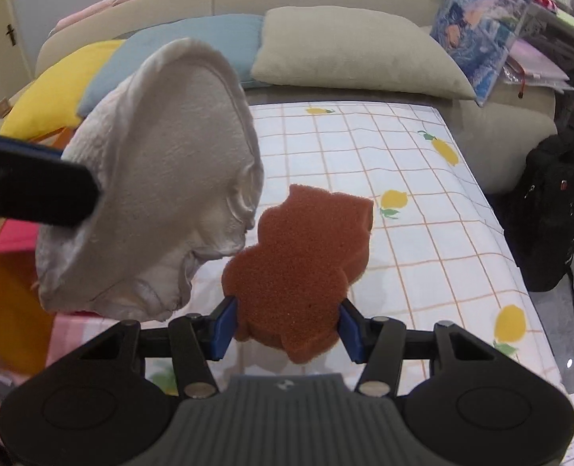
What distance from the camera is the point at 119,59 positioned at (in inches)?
20.89

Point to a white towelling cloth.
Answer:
(162,189)

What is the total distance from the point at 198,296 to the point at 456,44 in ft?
2.576

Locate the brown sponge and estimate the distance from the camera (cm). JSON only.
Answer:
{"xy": [301, 260], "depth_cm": 14.6}

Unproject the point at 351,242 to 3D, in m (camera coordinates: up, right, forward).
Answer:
(-0.005, 0.034, 0.154)

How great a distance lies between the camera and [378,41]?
0.471 m

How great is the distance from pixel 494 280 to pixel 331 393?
282 mm

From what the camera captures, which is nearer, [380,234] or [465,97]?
[380,234]

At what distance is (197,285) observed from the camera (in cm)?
26.8

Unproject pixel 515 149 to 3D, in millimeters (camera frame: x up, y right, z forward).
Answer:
(214, 581, 570)

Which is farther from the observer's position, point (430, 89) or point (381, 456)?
point (430, 89)

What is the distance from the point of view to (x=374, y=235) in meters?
0.297

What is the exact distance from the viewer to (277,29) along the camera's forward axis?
52.0cm

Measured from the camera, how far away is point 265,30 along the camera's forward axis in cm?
53.7

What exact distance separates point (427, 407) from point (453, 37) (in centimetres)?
83.2

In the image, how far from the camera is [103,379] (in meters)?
0.052

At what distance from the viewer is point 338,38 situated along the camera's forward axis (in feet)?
1.564

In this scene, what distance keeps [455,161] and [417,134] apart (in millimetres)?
74

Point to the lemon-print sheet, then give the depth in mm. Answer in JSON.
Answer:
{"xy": [412, 189], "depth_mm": 339}

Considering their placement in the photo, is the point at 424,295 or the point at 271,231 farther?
the point at 424,295
